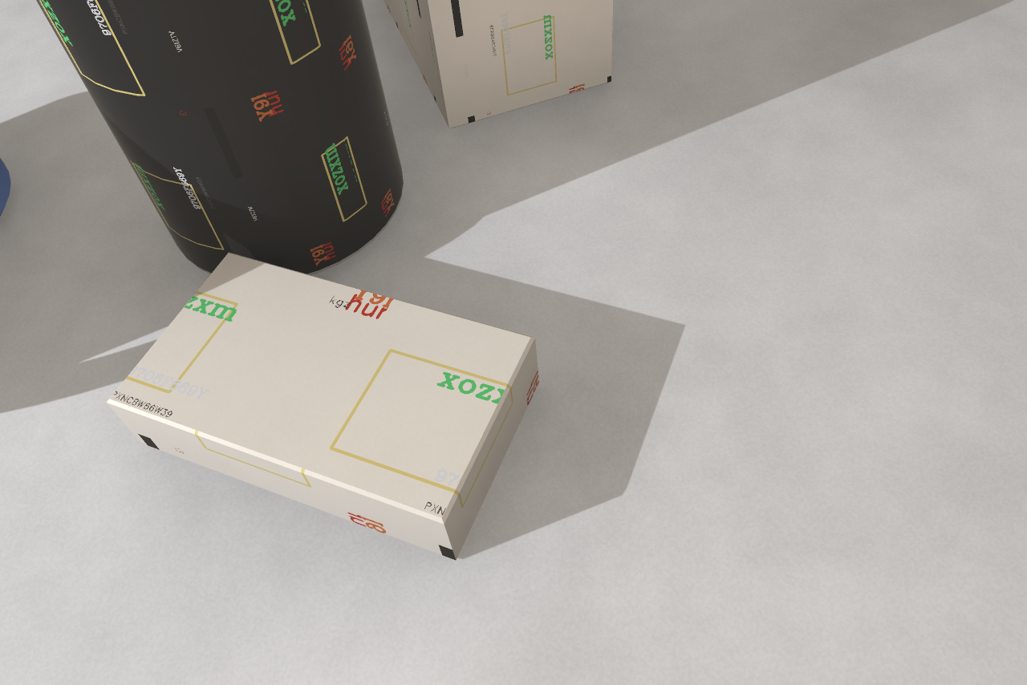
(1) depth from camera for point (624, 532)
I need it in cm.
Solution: 18.9
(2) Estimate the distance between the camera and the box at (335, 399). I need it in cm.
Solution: 19.3
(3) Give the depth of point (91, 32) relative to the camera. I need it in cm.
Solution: 17.9
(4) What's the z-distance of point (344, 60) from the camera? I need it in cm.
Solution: 20.6
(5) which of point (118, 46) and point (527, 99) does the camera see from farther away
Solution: point (527, 99)
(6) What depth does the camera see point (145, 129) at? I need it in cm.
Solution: 19.9
